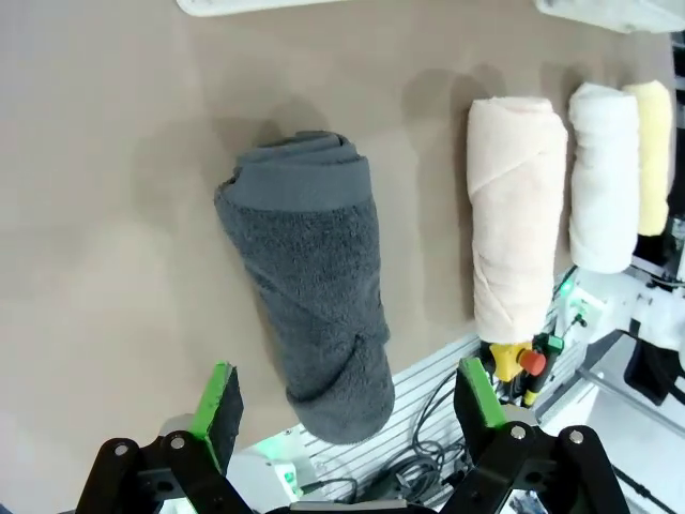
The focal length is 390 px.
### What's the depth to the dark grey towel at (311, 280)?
roughly 18.9 cm

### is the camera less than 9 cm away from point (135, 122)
no

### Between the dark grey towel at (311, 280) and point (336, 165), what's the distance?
roughly 5.7 cm

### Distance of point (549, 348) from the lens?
roughly 68.1 cm

